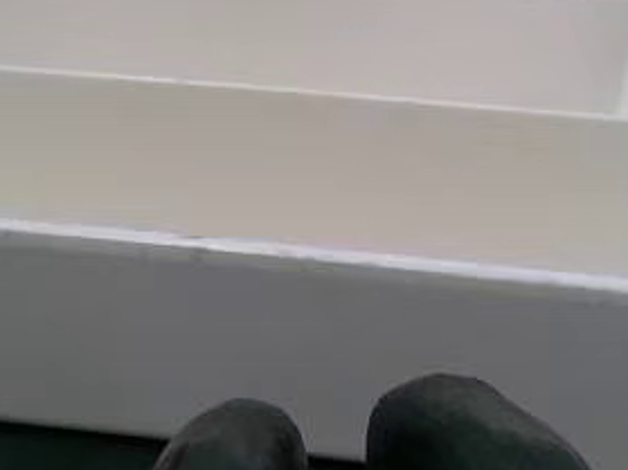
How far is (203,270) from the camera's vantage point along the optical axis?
108 millimetres

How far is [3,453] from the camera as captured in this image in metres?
0.12

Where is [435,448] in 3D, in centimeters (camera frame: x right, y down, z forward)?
(1.1, 2.0, 8.3)

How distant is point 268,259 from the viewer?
0.343 ft

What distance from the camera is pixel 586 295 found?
10.5 cm

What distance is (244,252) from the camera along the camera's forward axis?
0.10 m

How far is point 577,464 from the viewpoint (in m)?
0.07

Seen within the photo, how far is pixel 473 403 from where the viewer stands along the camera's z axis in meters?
0.09

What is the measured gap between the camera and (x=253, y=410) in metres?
0.09

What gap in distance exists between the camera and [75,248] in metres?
0.11
